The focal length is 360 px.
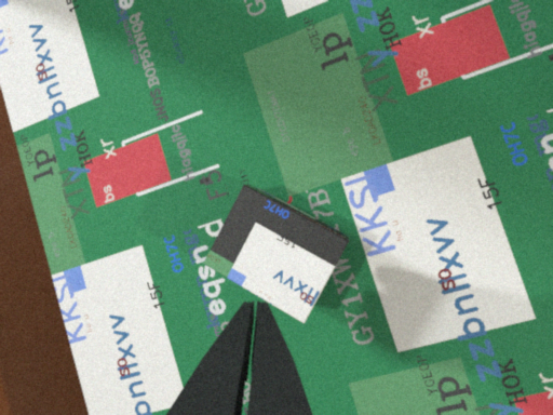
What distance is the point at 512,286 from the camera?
0.806ft

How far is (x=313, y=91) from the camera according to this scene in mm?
272

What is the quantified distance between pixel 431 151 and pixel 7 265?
0.682 m

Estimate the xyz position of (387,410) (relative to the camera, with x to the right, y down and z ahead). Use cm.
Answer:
(7.9, 14.5, 25.9)

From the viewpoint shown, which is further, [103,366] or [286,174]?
[103,366]

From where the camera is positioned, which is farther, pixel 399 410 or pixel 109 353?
pixel 109 353

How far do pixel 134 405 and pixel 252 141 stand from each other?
9.17 inches

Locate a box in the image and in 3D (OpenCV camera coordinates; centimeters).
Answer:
(277,251), at (0.0, 2.7, 22.5)

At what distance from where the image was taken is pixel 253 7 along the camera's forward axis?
0.921ft

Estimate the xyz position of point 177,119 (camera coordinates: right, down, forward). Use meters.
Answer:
(-0.079, -0.071, 0.291)

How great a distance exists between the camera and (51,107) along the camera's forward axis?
31.1 centimetres

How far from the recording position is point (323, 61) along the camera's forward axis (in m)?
0.271

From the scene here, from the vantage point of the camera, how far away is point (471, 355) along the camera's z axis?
25.0 centimetres

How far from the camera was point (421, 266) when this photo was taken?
25.6 centimetres

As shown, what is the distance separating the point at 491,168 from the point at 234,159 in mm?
183

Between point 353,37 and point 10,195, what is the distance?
679 millimetres

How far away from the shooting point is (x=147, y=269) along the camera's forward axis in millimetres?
294

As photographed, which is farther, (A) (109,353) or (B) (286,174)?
(A) (109,353)
